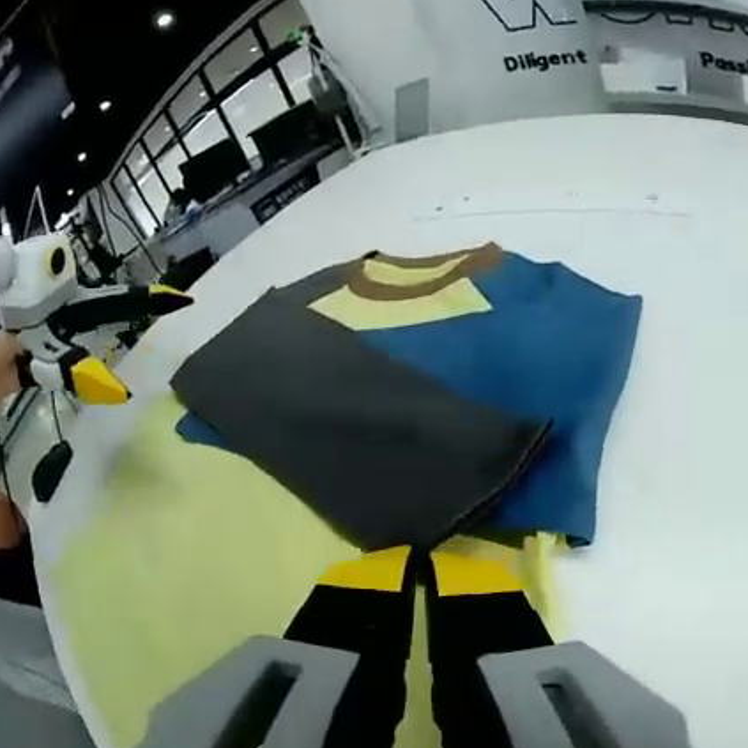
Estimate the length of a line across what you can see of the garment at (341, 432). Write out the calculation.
Physical size: about 9.1 cm
Opposite edges: (296, 496), (395, 359)
Apparent size = sqrt((395 - 296)^2 + (496 - 359)^2) = 169 px
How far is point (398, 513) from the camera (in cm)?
13.9
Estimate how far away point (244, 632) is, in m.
0.127
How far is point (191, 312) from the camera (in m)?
0.440
